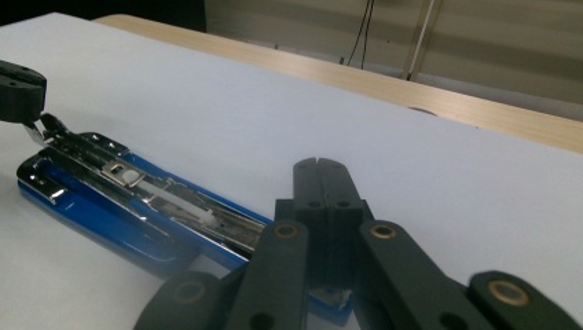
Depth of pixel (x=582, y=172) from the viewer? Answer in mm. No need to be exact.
approx. 213 mm
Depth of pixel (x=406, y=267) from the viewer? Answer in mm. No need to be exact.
approx. 56 mm
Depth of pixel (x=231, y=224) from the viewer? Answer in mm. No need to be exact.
approx. 134 mm
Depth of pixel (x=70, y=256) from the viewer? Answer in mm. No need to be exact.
approx. 157 mm
